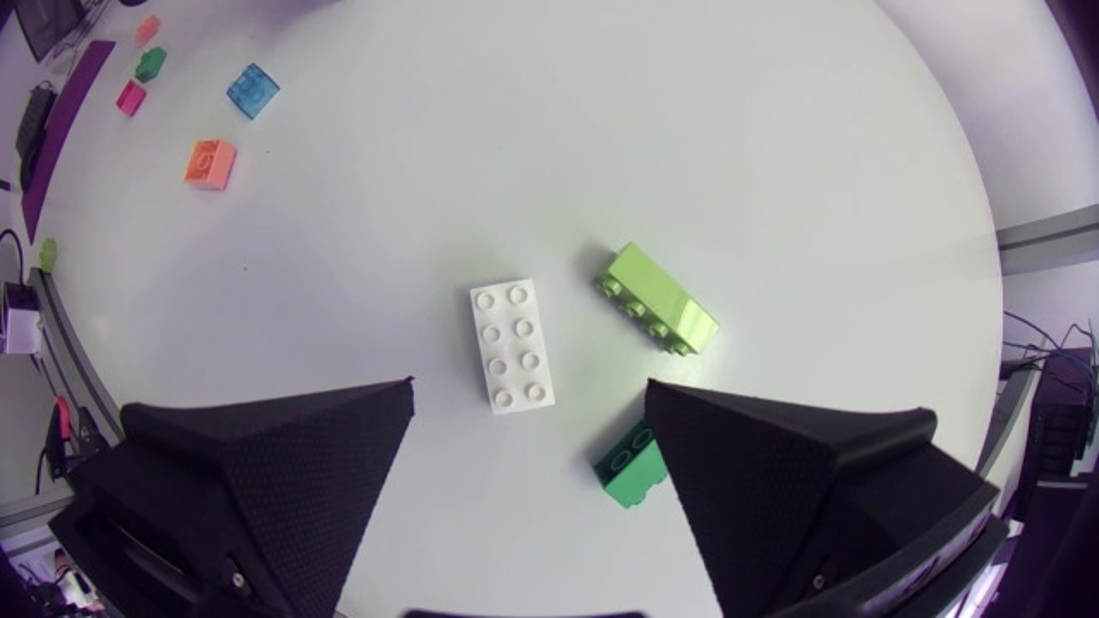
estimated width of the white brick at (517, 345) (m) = 0.03
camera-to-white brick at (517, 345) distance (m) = 0.19
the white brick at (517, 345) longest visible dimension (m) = 0.06
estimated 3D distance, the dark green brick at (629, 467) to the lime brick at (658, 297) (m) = 0.08
